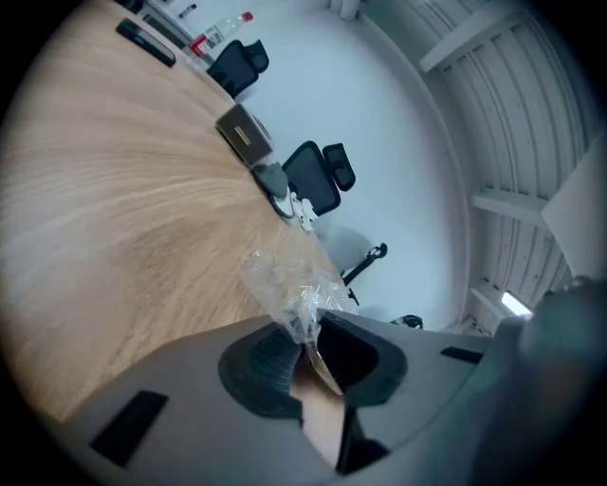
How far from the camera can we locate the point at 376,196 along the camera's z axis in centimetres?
140.0

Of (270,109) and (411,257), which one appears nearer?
(270,109)

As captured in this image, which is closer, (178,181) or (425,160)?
(178,181)

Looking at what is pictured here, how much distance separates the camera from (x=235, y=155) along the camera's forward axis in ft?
0.82

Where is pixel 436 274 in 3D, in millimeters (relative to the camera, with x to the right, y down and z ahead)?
(1998, 520, 1699)

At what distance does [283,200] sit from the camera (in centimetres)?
36.1

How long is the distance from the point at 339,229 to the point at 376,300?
123.4 cm

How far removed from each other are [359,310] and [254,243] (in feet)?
7.33

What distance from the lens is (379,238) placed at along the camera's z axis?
1.56 meters

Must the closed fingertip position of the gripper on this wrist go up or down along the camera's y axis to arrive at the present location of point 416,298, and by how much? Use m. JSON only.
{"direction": "down", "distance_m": 0.870}

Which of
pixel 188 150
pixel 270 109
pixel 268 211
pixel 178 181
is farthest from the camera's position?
pixel 270 109

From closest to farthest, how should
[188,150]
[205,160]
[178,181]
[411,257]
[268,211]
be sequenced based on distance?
[178,181]
[188,150]
[205,160]
[268,211]
[411,257]

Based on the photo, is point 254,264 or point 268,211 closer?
point 254,264

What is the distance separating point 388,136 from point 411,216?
93.1 centimetres

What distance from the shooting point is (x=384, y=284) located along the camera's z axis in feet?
5.82

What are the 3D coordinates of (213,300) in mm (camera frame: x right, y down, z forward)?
(-66, 43, 89)

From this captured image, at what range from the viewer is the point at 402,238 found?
1.54 m

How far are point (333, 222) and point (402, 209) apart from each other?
32.27 inches

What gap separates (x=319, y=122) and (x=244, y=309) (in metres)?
1.62

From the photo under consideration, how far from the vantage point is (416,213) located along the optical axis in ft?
4.68

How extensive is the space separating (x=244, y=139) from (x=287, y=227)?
21.8 cm

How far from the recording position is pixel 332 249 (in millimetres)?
1632

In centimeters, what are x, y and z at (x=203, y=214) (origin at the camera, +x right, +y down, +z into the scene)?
(-9.5, -2.5, 11.7)

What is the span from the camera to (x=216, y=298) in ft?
0.30

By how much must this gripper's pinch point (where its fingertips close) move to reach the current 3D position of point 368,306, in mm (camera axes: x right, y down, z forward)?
(925, 914, 1800)

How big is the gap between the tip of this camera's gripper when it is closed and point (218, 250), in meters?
0.10

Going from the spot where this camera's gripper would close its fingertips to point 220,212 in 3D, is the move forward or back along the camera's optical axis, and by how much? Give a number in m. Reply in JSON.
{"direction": "forward", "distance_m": 0.032}
